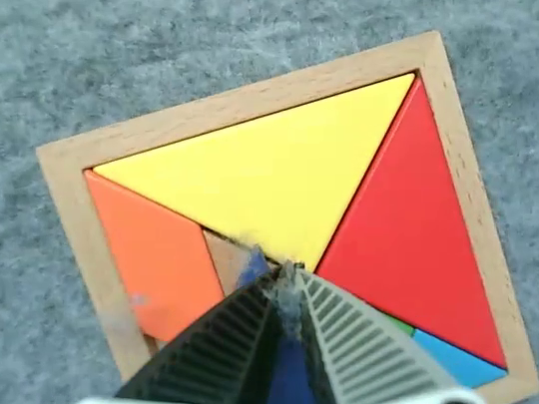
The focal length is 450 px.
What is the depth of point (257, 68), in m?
0.136
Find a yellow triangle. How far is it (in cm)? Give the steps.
Location: (269, 181)
Edge pixels: (253, 119), (294, 259)
Span in the image = √((294 - 253)² + (259 - 119)²) = 146 px
Real span ≈ 4.2 cm
Distance from the camera = focal length × real span / span in the image = 450 × 4.2 / 146 = 12.9 cm
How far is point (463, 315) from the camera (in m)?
0.139
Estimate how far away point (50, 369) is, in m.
0.134
